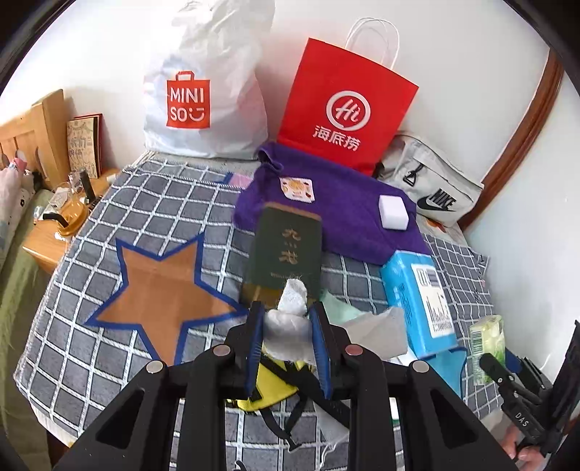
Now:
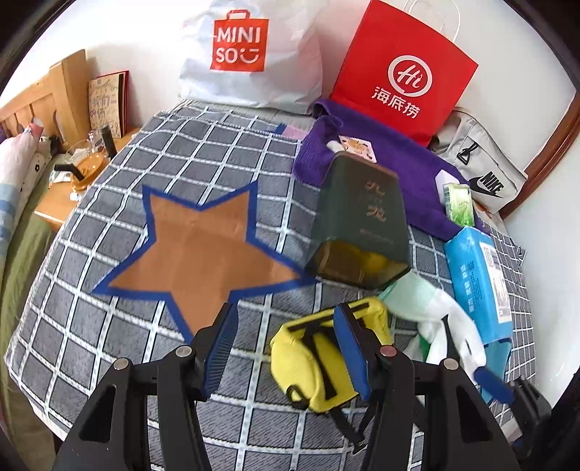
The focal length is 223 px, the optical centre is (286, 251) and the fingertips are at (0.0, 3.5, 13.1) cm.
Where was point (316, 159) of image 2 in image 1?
[250, 209]
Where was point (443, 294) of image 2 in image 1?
[367, 317]
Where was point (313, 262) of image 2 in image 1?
[245, 298]
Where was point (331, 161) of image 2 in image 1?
[262, 210]
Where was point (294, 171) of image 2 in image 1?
[233, 221]
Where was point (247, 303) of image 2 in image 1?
[194, 330]
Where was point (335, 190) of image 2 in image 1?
[258, 239]
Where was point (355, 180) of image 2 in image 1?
[275, 229]
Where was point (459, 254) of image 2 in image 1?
[392, 277]
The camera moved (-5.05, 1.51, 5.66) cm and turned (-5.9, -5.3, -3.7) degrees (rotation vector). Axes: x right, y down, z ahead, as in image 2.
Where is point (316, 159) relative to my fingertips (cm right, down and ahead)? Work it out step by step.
In image 1: (250, 209)
Lens distortion: too large to triangulate
Depth ≈ 22.7 cm
Right of the camera ≈ 3.3 cm
Down from the camera ≈ -10.0 cm
Offset = (right, down, depth) − fingertips = (3.3, -10.0, 22.7) − (0.0, 3.5, 13.1) = (3.3, -13.5, 9.6) cm
Between the fingers? no
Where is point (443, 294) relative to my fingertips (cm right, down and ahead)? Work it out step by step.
In image 1: (367, 317)
Lens distortion: too large to triangulate
Depth ≈ 20.2 cm
Right of the camera ≈ 17.6 cm
Down from the camera ≈ 4.8 cm
Offset = (right, down, depth) − fingertips = (17.6, 4.8, 20.2) − (0.0, 3.5, 13.1) = (17.6, 1.3, 7.1) cm
Between the fingers? no
